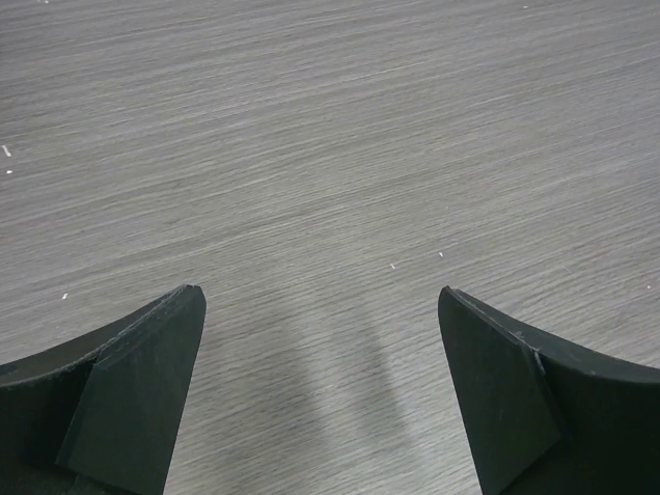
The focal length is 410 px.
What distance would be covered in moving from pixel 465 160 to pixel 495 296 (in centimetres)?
10.3

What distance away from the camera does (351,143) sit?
0.978 ft

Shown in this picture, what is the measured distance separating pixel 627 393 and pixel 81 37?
399 mm

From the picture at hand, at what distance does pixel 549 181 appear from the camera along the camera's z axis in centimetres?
29.9

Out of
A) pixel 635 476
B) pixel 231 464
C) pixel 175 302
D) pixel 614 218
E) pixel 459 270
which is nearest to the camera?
pixel 635 476

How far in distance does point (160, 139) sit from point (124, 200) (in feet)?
0.171

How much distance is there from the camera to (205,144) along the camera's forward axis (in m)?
0.290

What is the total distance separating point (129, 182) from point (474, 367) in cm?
25.1

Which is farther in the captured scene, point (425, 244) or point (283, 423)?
point (425, 244)

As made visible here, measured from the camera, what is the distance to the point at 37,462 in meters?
0.065

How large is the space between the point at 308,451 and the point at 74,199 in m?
0.218

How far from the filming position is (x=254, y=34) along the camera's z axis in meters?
0.331

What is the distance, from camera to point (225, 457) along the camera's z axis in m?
0.217

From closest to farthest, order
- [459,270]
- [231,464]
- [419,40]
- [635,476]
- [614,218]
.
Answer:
[635,476]
[231,464]
[459,270]
[614,218]
[419,40]

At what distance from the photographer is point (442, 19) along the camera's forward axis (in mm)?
353

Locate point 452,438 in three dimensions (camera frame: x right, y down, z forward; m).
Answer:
(0.070, 0.108, 0.228)

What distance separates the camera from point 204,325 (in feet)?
0.797

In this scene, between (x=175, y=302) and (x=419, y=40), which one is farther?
(x=419, y=40)

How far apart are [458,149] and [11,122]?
32.1cm

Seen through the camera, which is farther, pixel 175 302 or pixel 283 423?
pixel 283 423

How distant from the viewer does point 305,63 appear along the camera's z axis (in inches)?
12.72

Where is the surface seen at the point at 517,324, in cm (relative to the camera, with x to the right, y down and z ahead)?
(4.9, 2.0, 10.6)

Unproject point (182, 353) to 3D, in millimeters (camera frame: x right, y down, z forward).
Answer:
(-46, 33, 127)
